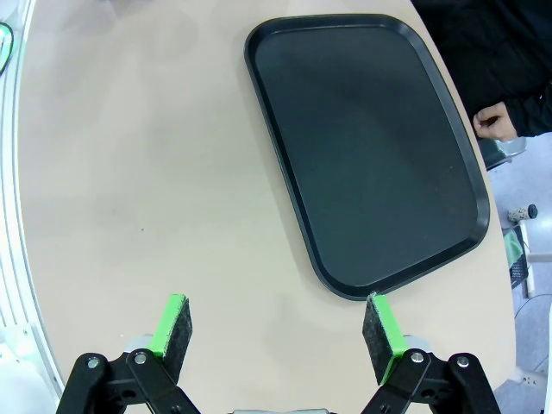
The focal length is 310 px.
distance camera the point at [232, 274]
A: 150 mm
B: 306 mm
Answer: B: 306 mm
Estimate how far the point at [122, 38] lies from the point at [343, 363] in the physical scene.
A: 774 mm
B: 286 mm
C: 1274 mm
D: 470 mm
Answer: D: 470 mm
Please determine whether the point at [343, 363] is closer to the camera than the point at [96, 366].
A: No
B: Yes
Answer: A: No
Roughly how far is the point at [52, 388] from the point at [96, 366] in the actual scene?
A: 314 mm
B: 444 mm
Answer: A: 314 mm
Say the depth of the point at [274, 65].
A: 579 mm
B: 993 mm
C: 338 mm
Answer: C: 338 mm
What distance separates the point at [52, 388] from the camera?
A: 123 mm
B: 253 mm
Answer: B: 253 mm
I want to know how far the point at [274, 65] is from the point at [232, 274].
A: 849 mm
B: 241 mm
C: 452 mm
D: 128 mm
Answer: B: 241 mm
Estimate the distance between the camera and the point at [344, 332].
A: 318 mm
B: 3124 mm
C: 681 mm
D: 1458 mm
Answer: A: 318 mm
